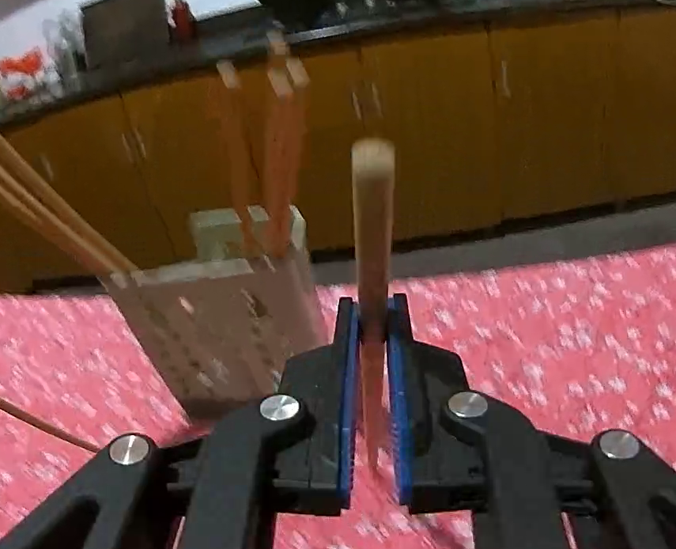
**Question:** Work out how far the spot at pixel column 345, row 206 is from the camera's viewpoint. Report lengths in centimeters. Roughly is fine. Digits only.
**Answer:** 153

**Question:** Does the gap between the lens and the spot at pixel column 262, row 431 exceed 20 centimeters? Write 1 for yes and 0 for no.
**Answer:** 0

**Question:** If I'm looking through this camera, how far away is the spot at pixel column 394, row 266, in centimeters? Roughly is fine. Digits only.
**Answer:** 157

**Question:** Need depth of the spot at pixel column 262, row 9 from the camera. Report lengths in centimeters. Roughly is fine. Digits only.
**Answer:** 166

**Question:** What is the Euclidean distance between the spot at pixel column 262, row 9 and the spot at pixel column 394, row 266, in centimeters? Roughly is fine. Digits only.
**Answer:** 110

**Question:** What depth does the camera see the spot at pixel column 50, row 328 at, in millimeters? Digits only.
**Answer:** 496

